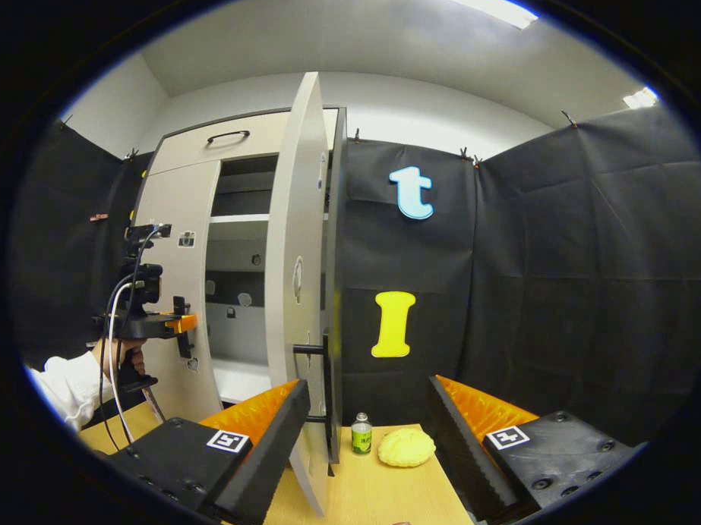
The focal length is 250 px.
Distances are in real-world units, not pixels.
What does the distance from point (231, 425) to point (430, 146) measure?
1.324m

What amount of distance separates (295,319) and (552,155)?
1.057 m

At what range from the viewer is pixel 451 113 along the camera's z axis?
111.8cm

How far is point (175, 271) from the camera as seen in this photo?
0.424m

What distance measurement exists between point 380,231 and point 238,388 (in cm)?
79.8

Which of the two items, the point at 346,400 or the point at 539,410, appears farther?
the point at 346,400

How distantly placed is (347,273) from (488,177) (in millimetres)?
863

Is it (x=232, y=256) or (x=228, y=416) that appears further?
(x=232, y=256)

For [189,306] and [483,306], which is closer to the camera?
[189,306]

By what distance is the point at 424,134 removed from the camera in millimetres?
1075

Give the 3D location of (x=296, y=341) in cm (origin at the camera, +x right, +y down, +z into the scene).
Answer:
(-5.4, 8.8, 22.4)

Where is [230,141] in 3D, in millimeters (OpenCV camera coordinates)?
(-286, -324, 457)

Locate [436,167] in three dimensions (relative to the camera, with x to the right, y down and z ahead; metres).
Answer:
(0.400, -0.520, 1.031)

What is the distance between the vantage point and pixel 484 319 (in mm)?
915

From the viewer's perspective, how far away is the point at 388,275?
3.117 feet

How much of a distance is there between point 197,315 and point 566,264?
1.055 metres

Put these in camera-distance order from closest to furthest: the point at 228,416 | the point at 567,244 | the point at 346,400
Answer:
the point at 228,416 < the point at 567,244 < the point at 346,400

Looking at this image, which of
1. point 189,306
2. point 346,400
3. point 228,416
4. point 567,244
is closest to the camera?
point 228,416

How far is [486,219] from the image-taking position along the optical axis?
991 mm

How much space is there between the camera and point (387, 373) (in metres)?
0.916

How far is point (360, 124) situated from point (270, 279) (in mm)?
1186

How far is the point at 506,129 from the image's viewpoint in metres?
1.144

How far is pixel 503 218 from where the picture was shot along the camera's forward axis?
890mm
